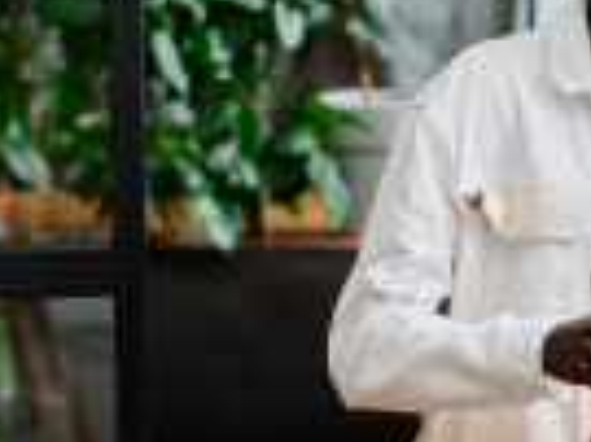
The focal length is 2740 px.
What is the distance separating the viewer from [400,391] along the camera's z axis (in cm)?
167

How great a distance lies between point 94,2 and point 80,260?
5.4 inches

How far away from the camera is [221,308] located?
377cm

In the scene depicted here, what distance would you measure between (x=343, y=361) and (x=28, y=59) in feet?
0.93

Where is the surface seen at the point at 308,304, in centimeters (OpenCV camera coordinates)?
(2, 11, 375)

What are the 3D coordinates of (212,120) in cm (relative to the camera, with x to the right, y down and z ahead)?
(-10, -12, 347)

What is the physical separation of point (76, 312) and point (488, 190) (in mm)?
364

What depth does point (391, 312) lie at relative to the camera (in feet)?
5.55

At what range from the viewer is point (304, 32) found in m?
3.77

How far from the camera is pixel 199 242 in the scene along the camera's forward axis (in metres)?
3.82

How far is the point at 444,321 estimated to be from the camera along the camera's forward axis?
1.66 meters

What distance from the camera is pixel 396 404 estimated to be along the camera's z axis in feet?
5.59

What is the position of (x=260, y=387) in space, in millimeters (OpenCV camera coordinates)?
(-44, 225, 3769)

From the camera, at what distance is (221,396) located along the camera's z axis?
149 inches

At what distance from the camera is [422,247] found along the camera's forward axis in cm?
174
